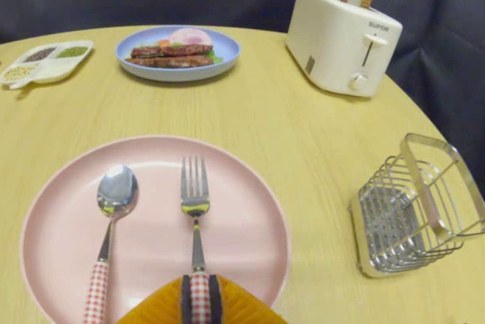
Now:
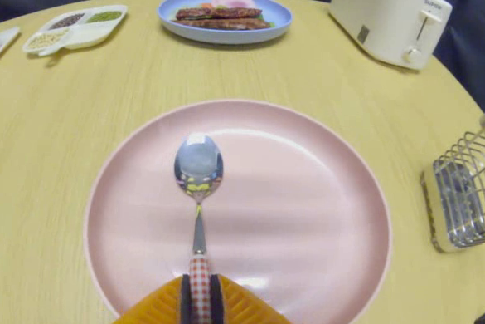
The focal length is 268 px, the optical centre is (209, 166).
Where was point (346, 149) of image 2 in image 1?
[256, 178]
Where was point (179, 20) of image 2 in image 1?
[132, 58]
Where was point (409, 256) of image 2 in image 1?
[331, 282]
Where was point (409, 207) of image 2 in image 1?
[331, 233]
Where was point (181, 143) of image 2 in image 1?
[106, 172]
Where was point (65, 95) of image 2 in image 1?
[28, 127]
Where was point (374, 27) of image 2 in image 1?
[319, 56]
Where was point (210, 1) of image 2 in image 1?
[168, 37]
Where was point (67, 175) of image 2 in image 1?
[21, 196]
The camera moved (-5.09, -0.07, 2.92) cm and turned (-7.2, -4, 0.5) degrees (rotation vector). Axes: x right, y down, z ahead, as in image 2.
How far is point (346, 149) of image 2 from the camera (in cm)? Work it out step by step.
Same point in image 1: (256, 178)
Lens distortion: too large to triangulate
Depth by eye ≈ 18.6 cm
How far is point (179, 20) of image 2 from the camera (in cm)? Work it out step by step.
Same point in image 1: (132, 58)
Lens distortion: too large to triangulate
Depth by eye ≈ 30.8 cm
